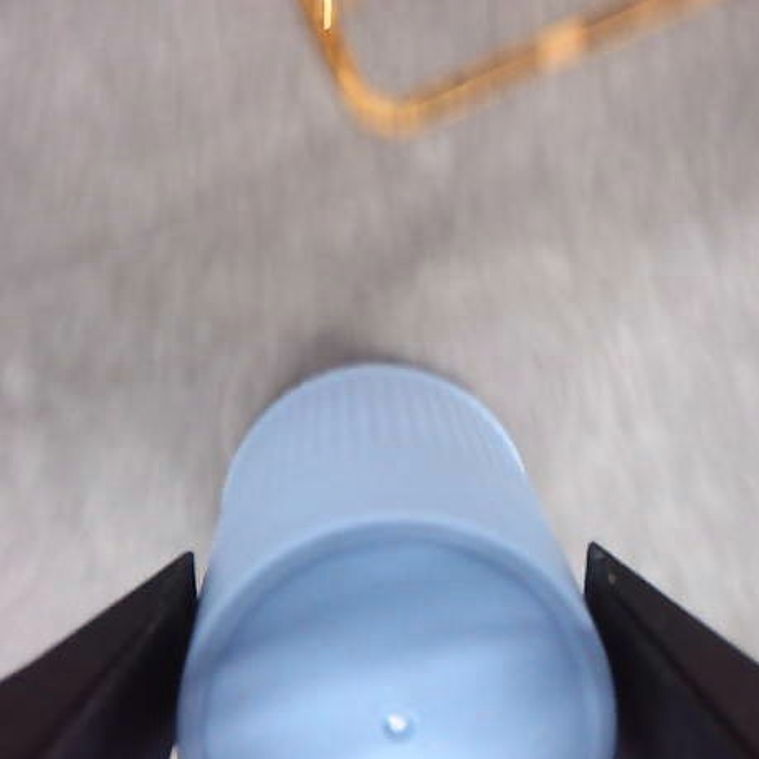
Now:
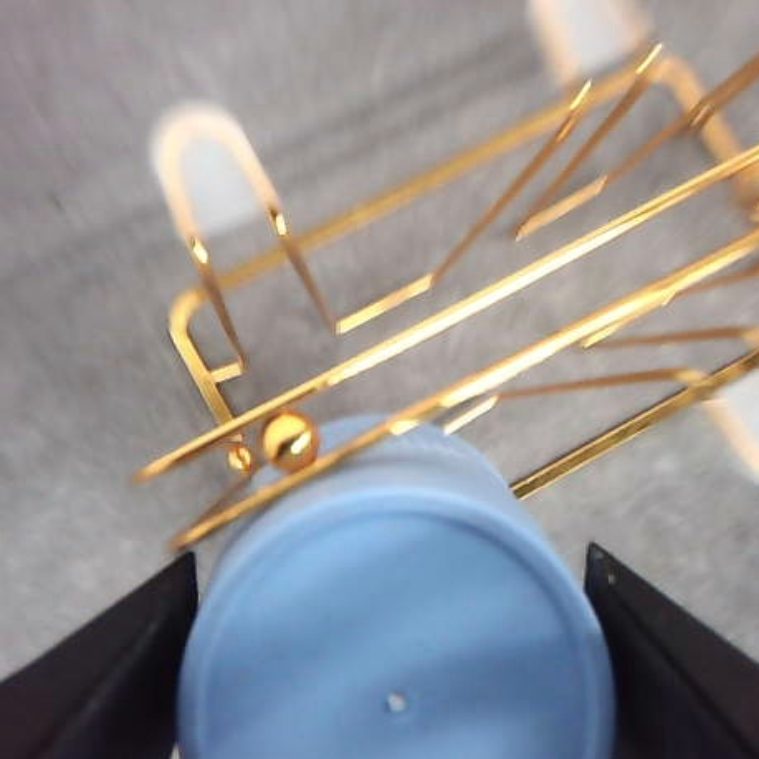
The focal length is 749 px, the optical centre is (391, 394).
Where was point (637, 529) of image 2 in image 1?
out of view
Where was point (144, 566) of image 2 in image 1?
[87, 26]
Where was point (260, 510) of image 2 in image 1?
moved
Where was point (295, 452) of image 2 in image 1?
moved
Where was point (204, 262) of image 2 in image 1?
out of view
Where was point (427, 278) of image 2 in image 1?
out of view
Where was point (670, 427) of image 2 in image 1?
out of view
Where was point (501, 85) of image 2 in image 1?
out of view
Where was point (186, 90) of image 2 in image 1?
out of view
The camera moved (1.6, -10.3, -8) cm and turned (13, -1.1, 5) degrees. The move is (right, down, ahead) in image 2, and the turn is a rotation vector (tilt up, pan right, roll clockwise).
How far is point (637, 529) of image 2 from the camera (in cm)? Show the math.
Match in image 1: out of view, so can't triangulate
Estimated depth ~ 29.8 cm
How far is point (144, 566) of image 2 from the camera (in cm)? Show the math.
Match in image 1: (87, 26)
Lens distortion: small
With the camera's turn undone = (87, 26) rotated by (-13, 1.1, -5) degrees = (104, 245)
Disparity in y = 245 - 566 = -321 px
Pixels from centre = 245 - 394 = -149 px
Depth = (focal length * move down - pixels from centre * move ahead) / disparity = (749 * (-10.3) - (-149) * (-8)) / (-321) = (-7714.7 - 1192) / (-321) = -8906.7 / (-321) = 27.7 cm
